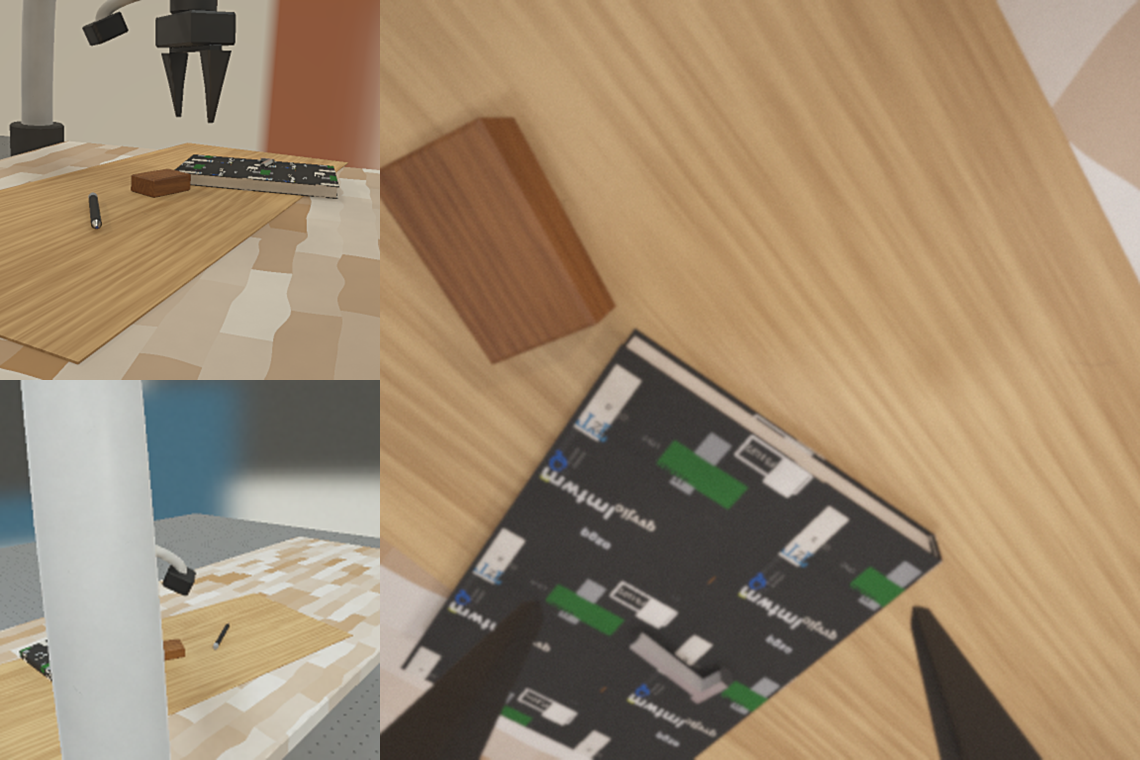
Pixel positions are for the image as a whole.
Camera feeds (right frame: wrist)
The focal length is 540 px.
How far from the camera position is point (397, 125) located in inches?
5.89

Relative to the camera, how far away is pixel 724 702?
223 millimetres

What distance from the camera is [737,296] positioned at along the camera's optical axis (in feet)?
0.530

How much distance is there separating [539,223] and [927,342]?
0.370 ft

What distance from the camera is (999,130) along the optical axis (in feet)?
0.445

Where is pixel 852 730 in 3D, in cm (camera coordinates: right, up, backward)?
(4.3, -16.1, -24.6)

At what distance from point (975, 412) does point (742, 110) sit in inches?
4.47

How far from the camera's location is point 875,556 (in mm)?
182

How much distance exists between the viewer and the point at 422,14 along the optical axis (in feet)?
0.451

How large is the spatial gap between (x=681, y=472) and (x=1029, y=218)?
4.98 inches

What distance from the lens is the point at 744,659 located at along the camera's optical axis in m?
0.210

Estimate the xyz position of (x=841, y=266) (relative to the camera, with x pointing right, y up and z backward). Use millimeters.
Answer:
(24, 33, -155)

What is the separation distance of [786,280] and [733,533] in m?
0.087

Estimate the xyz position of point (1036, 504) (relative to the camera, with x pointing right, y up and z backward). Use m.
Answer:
(0.096, -0.043, -0.184)

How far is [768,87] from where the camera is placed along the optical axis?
137 millimetres

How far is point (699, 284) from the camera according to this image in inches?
6.33
